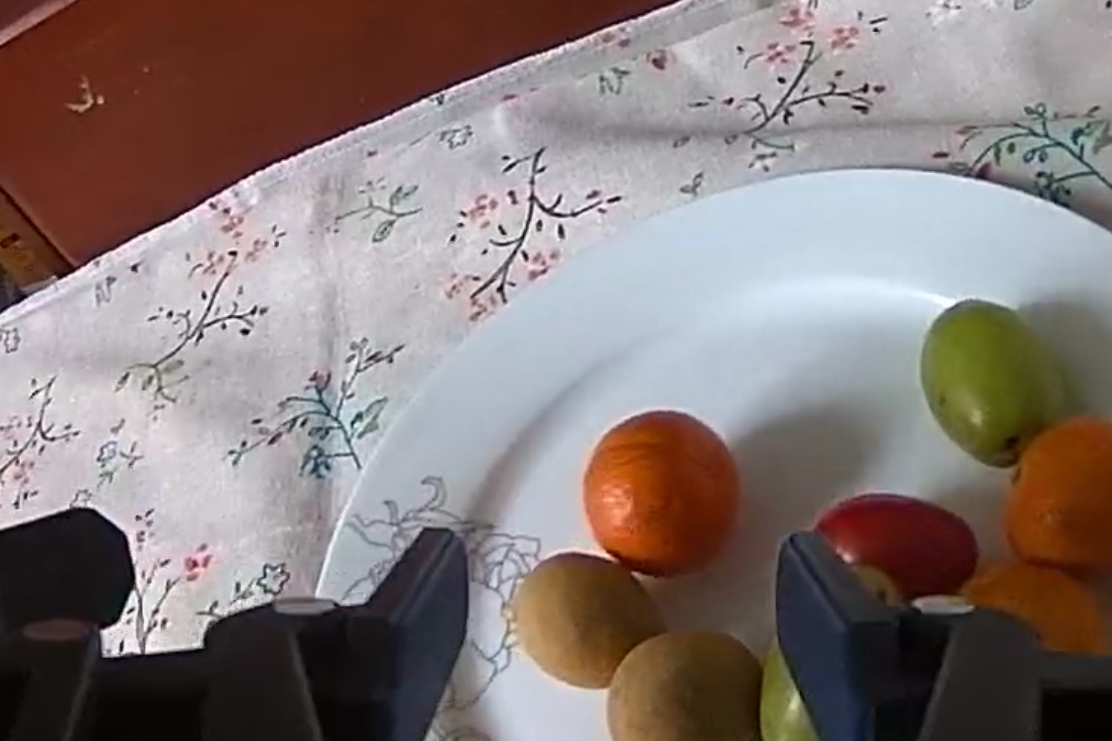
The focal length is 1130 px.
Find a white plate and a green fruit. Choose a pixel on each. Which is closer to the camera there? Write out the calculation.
White plate: pixel (768, 308), depth ≈ 27.0 cm
Green fruit: pixel (996, 384), depth ≈ 20.7 cm
Comparison: 20.7 < 27.0
Closer to the camera: green fruit
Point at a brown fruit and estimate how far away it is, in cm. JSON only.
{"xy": [584, 609], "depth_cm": 21.2}
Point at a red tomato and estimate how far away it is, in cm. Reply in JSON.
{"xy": [912, 541], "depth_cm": 19.6}
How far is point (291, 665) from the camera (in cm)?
8.3
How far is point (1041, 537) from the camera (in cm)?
18.4
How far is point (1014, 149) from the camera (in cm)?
26.8
